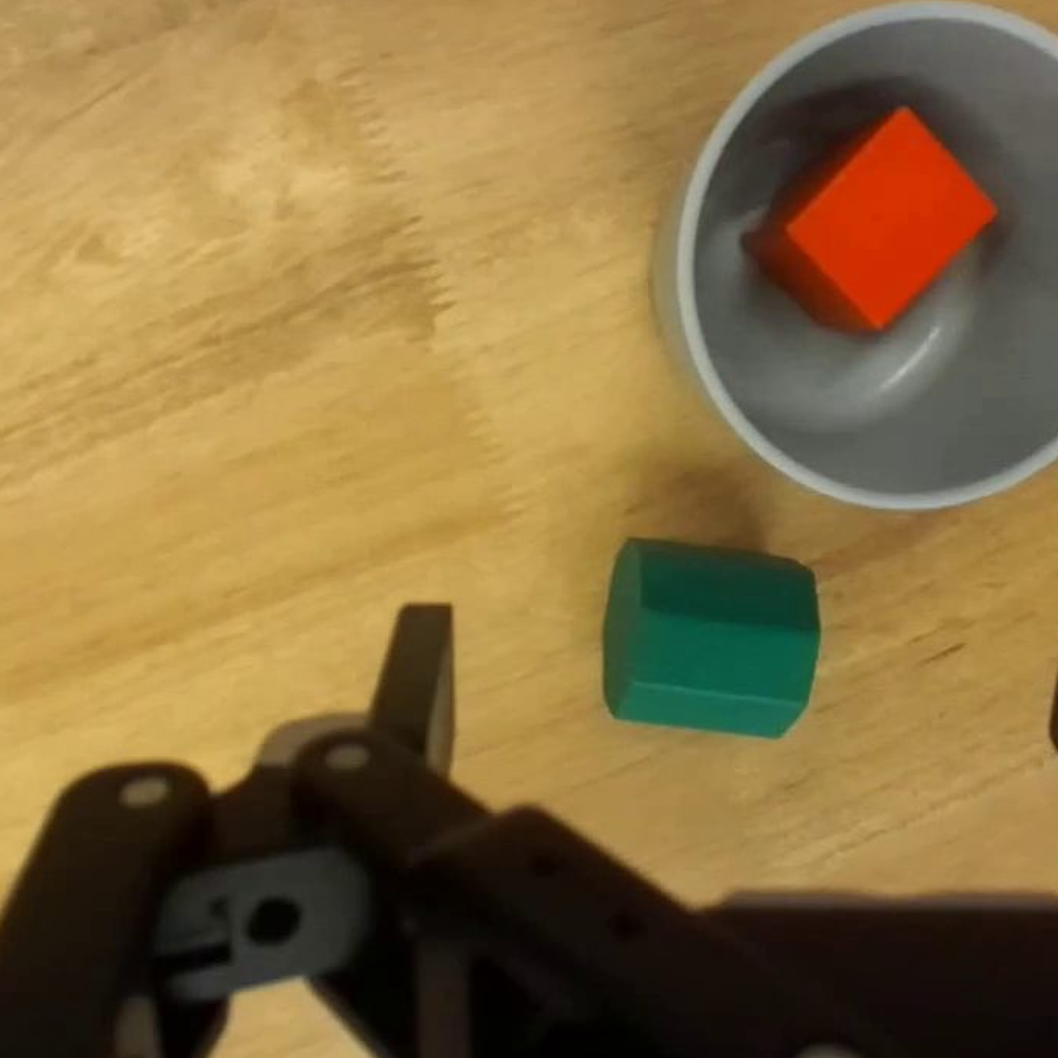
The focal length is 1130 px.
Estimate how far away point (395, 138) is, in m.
0.24
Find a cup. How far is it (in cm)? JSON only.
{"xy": [911, 418], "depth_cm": 24.6}
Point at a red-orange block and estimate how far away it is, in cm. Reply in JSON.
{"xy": [870, 228], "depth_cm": 21.5}
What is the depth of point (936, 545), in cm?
26.8
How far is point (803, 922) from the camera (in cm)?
9.5
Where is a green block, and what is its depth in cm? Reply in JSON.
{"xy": [712, 607], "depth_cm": 22.9}
